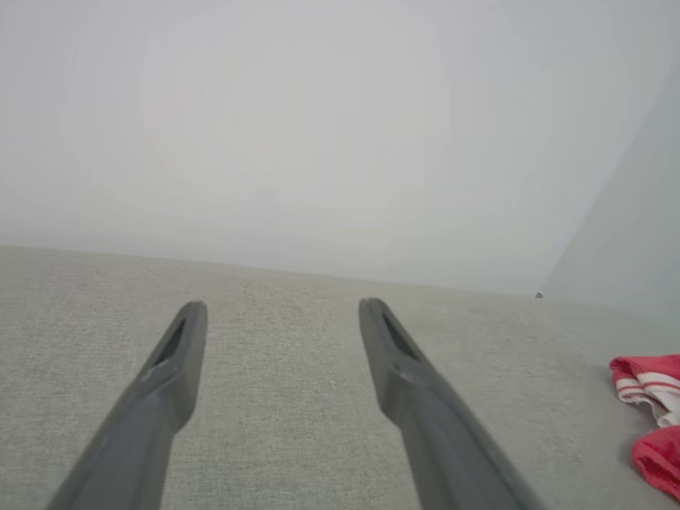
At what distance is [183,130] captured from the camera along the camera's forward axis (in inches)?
17.49

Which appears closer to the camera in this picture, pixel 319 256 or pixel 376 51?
pixel 376 51

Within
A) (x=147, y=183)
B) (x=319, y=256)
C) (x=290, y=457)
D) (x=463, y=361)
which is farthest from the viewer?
(x=319, y=256)

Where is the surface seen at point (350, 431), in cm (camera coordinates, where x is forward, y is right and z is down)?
(24.1, 0.6, 10.9)

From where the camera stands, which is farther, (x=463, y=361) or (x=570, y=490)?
(x=463, y=361)

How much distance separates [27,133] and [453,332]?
504 millimetres

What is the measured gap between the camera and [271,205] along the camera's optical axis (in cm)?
53.0

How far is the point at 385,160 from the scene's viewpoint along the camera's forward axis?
55.7 centimetres

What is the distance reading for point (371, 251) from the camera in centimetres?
62.6

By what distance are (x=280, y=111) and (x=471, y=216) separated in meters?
0.360

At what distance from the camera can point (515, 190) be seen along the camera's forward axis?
0.662 metres

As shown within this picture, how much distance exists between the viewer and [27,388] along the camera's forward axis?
0.203 meters

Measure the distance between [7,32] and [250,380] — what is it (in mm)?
428

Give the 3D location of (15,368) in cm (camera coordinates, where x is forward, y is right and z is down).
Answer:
(21.3, -20.5, 7.3)

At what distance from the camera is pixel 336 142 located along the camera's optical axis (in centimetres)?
51.9

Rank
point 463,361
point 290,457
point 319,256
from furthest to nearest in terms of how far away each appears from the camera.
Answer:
point 319,256 > point 463,361 > point 290,457

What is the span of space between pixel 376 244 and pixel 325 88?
0.825 ft

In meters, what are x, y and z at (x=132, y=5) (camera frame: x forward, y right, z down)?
(0.363, -0.214, -0.262)

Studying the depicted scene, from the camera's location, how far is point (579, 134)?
0.643 m

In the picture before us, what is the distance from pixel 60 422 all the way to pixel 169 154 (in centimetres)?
34.4

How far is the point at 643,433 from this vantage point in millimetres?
314

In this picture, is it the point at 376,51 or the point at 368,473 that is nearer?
the point at 368,473

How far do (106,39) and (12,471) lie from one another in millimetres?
408
